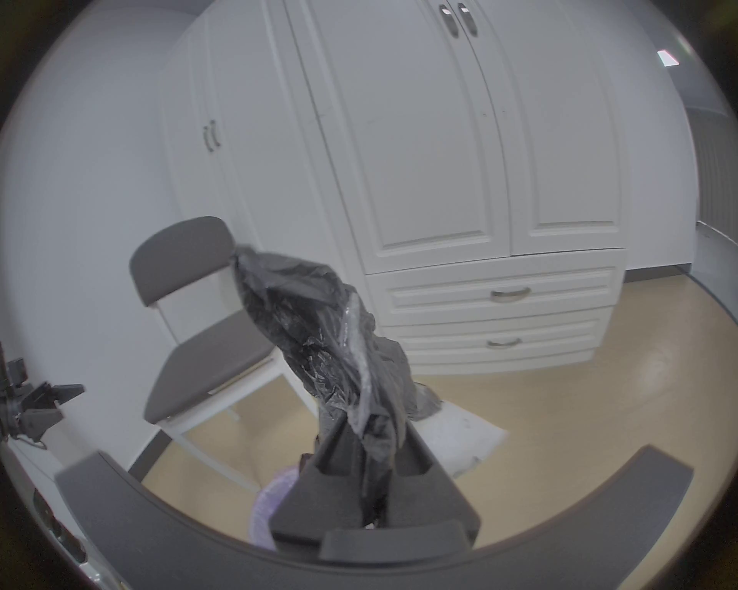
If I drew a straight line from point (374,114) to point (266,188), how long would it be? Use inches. Around 14.6 in, point to point.
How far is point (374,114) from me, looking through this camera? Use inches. The depth is 14.1 in.
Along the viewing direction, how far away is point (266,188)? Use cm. It's roughly 51.8 cm from the lens.
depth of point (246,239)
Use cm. Roughly 63.6 cm.
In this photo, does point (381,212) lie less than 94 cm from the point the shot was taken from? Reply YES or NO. YES.
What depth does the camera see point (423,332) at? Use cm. Approximately 62.5 cm.
